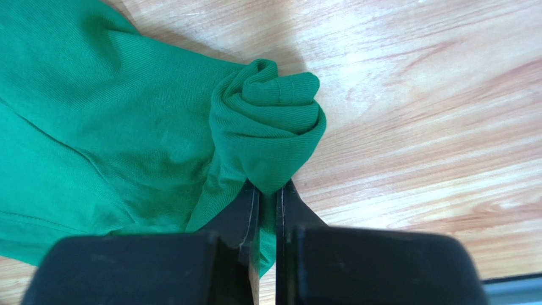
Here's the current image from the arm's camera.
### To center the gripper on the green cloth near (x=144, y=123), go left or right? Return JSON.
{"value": "left"}

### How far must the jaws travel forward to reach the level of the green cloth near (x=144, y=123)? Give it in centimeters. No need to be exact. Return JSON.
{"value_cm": 2}

